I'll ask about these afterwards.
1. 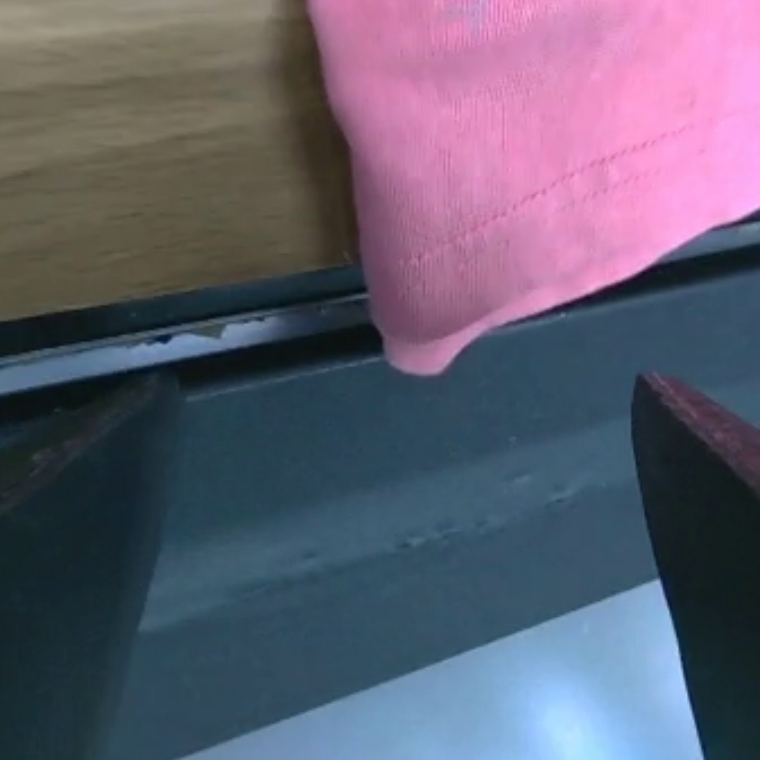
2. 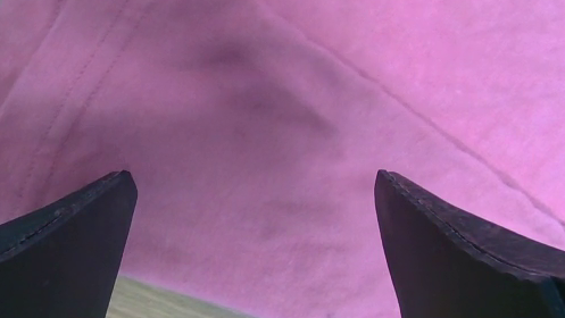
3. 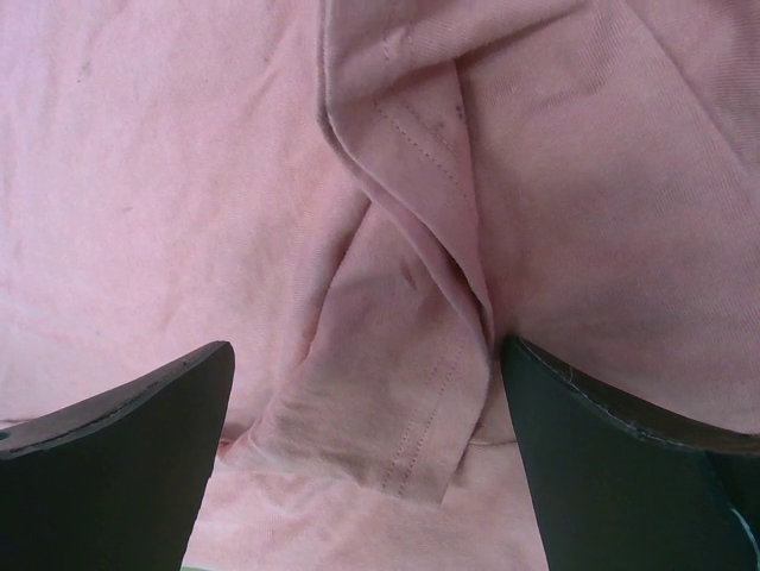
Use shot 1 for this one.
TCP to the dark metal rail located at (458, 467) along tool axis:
0.6 inches
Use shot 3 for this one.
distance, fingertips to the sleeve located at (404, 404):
1.1 inches
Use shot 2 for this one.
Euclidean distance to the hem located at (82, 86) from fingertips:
2.6 inches
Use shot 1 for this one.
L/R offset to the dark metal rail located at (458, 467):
0.4 inches right
